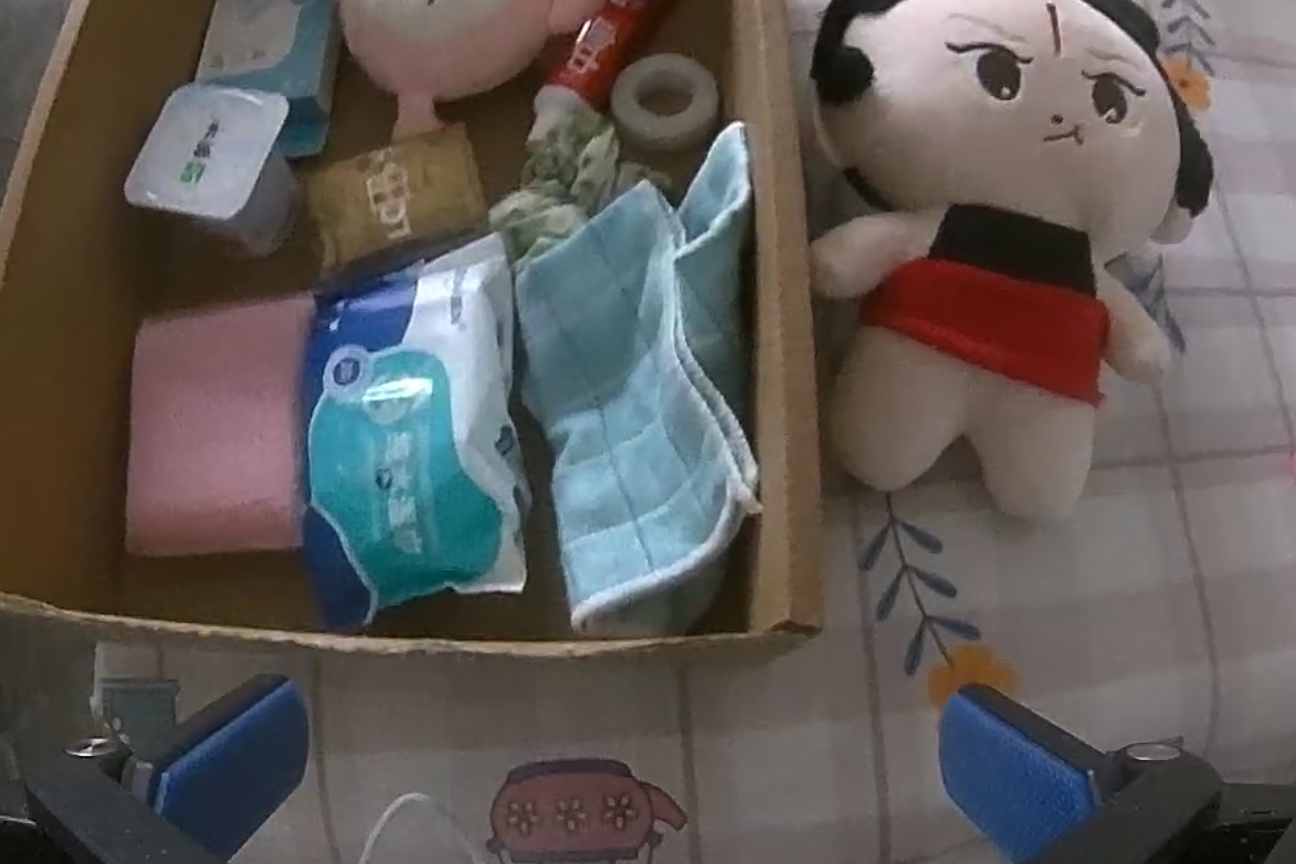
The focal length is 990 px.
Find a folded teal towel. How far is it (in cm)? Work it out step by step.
Position in the image: (642, 382)
Opposite edges: (632, 186), (645, 635)
Apparent span = √((645 − 632)² + (635 − 186)²) = 449 px
Physical span ≈ 16.2 cm
Distance = focal length × physical span / apparent span = 990 × 16.2 / 449 = 35.7 cm
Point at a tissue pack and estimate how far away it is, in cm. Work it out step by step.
Position in the image: (405, 448)
Opposite edges: (306, 439), (514, 423)
Apparent span = √((514 − 306)² + (439 − 423)²) = 209 px
Physical span ≈ 7.4 cm
Distance = focal length × physical span / apparent span = 990 × 7.4 / 209 = 35.1 cm
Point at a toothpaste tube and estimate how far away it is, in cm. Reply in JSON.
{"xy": [628, 20], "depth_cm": 41.5}
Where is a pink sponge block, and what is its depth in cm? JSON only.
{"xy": [207, 435], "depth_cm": 35.5}
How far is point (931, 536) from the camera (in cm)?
35.7
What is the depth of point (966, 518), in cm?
35.7
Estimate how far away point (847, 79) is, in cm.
32.7
